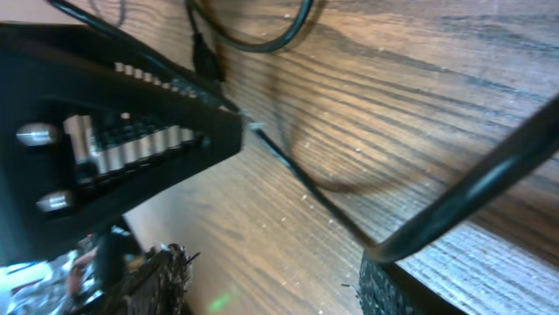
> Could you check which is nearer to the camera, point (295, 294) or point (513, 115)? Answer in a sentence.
Between point (513, 115) and point (295, 294), the nearer to the camera turns out to be point (513, 115).
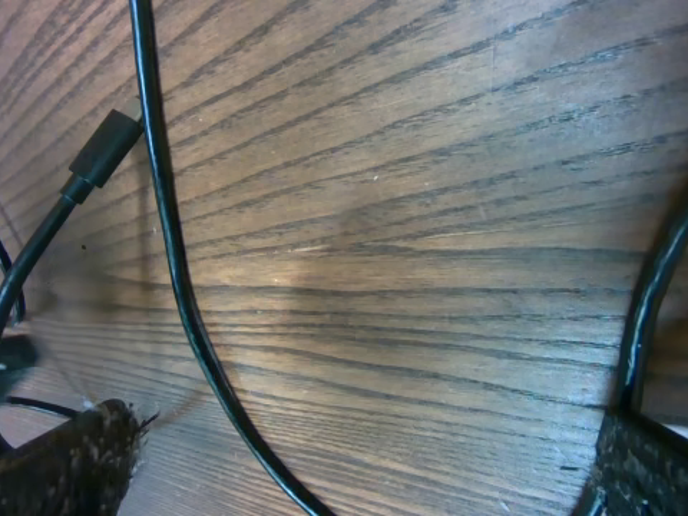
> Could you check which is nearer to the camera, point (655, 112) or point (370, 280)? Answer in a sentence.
Between point (370, 280) and point (655, 112), the nearer to the camera turns out to be point (655, 112).
